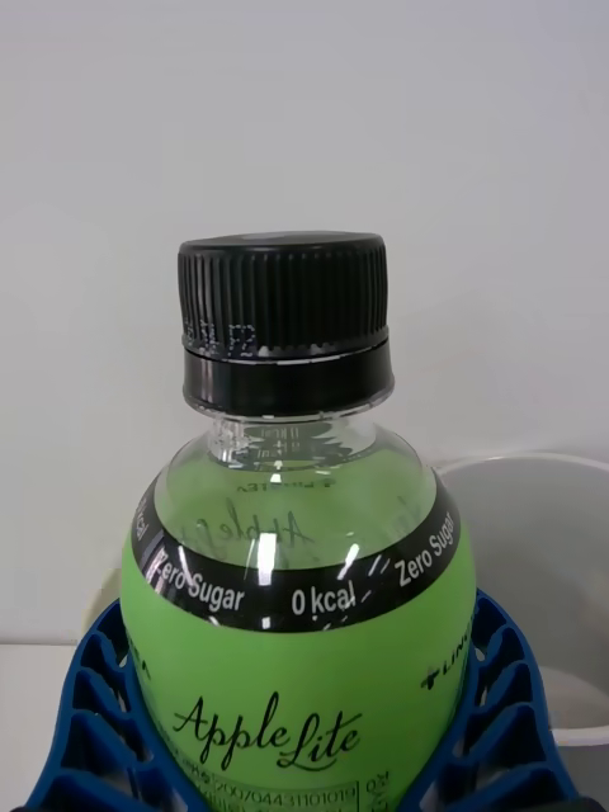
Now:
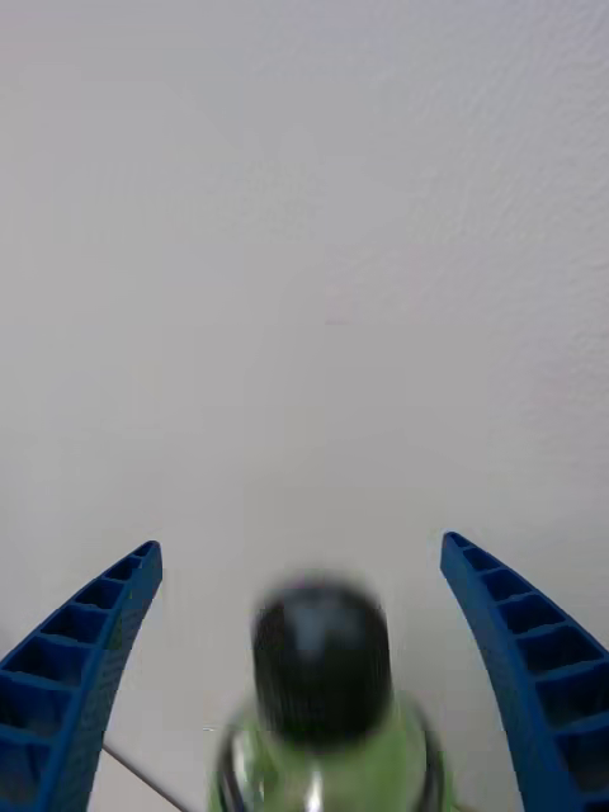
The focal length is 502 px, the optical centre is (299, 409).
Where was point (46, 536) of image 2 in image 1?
out of view
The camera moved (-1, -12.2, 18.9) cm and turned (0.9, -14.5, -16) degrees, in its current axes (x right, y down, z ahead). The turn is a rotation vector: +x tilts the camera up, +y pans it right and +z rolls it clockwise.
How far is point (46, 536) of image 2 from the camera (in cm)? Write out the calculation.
Same point in image 1: out of view, so can't triangulate
Depth by eye: about 46.5 cm
